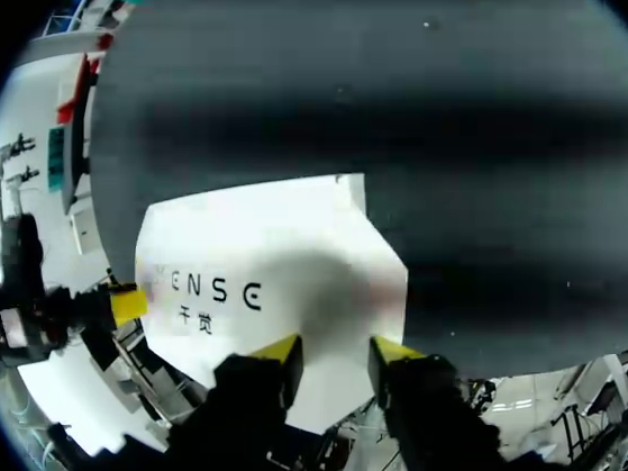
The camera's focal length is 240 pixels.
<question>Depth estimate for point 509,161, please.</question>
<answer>approx. 10.1 centimeters</answer>
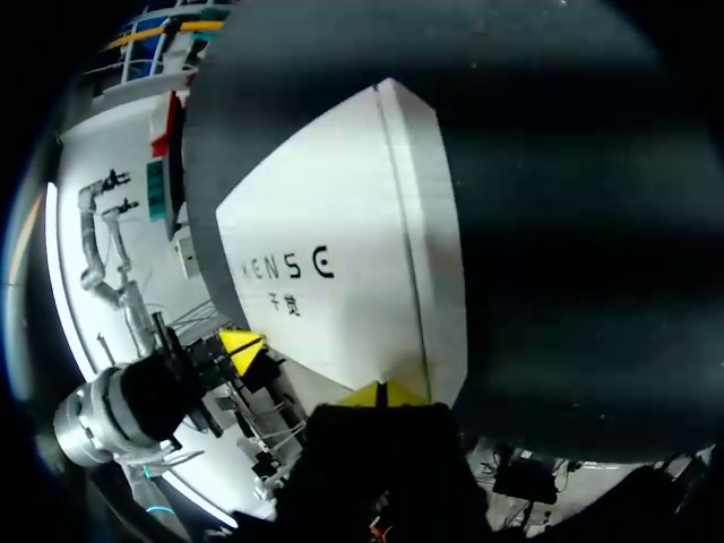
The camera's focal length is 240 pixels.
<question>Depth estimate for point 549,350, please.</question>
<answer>approx. 9.1 centimeters</answer>
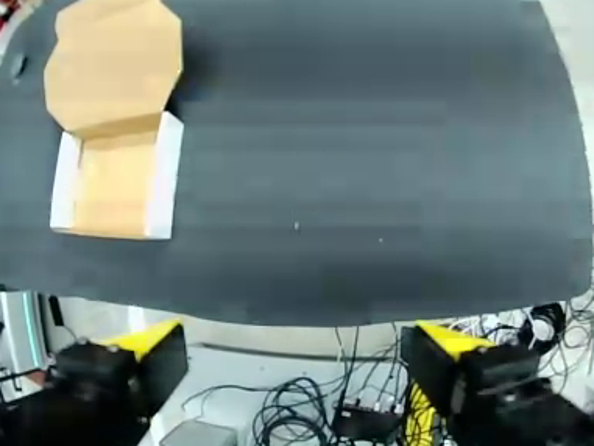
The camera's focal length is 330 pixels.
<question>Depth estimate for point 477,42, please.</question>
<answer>approx. 30.0 centimeters</answer>
